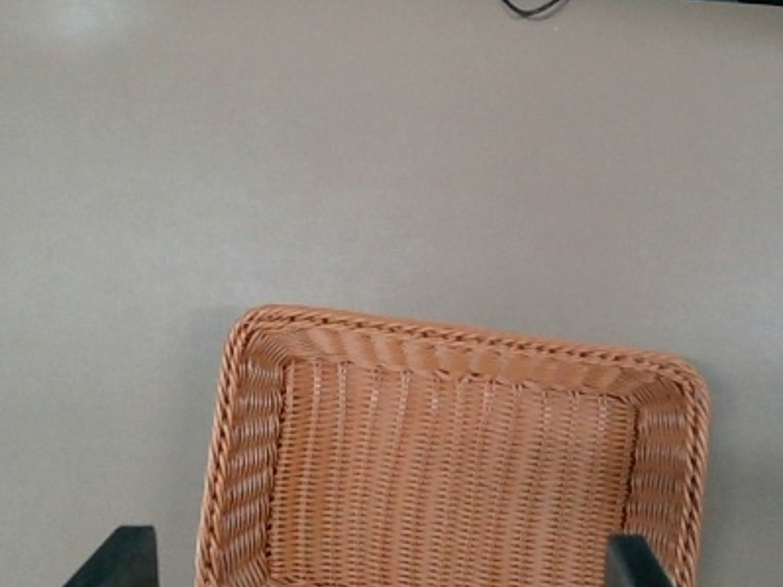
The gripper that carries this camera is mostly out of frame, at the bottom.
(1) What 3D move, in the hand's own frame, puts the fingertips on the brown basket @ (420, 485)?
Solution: 3 millimetres to the right, then 128 millimetres down, then 413 millimetres forward.
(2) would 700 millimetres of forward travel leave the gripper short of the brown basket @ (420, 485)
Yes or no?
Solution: No.
